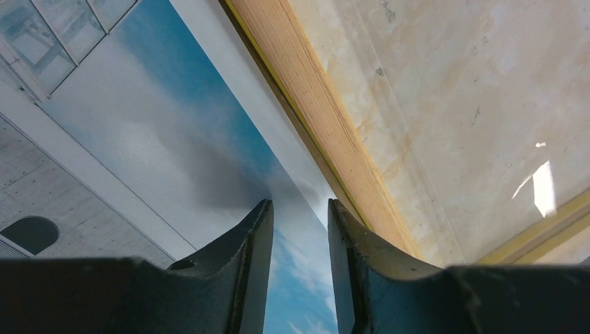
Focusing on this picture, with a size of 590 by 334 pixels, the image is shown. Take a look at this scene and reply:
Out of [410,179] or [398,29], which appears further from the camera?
[410,179]

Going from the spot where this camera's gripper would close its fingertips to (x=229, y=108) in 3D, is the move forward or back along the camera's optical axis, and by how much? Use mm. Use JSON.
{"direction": "back", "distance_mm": 21}

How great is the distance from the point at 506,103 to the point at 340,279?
14.8 centimetres

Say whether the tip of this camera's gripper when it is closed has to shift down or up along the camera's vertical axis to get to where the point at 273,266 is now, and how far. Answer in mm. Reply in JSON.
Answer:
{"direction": "down", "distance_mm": 38}

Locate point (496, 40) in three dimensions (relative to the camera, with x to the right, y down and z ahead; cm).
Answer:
(10.1, -6.5, 15.2)

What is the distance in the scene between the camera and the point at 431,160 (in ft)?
0.576

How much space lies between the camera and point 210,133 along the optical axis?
0.430ft

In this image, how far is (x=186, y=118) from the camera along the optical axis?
0.412ft

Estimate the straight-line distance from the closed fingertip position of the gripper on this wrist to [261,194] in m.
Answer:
0.020

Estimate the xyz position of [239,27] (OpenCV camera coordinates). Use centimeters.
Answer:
(-2.3, -5.4, 11.6)

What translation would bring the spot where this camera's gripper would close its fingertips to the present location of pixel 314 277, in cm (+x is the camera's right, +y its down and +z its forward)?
(0.9, 5.0, 3.8)

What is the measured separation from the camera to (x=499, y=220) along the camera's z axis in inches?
8.59

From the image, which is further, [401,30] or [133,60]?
[401,30]

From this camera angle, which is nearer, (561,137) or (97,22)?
(97,22)

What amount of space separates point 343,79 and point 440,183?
0.096 m

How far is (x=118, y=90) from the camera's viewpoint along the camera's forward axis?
0.114 metres

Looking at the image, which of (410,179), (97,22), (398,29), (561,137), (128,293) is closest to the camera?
(128,293)

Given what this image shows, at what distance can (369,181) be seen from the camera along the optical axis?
0.544 feet

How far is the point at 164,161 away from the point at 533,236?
0.889ft

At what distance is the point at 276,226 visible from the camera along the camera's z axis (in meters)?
0.163

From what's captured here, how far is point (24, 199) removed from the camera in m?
0.123

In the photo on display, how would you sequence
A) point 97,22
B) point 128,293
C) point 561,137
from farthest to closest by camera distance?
point 561,137, point 97,22, point 128,293

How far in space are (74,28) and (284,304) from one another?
17.4cm

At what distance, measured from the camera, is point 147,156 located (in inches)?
5.04

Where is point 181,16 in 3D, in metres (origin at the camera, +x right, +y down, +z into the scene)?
(-0.043, -0.055, 0.109)

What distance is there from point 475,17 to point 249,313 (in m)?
0.162

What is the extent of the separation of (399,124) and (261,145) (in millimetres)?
74
